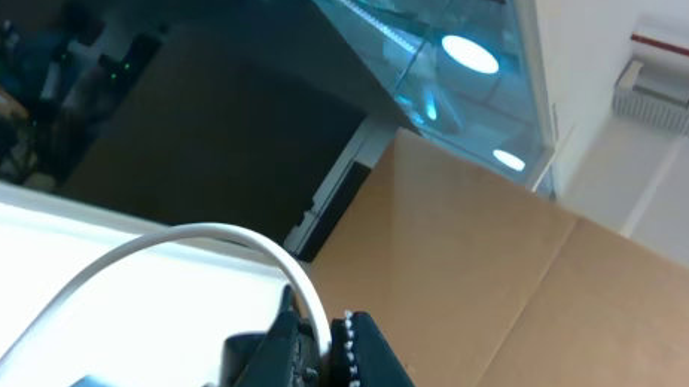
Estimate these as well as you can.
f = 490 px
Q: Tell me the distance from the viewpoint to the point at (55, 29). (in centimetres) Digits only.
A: 55.4
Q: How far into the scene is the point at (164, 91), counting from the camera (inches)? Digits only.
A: 27.9
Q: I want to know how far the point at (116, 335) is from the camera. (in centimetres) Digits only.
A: 72.8
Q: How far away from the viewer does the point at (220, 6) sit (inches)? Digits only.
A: 28.0
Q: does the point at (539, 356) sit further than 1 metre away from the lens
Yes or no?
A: no
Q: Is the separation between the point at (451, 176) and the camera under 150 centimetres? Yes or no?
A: yes
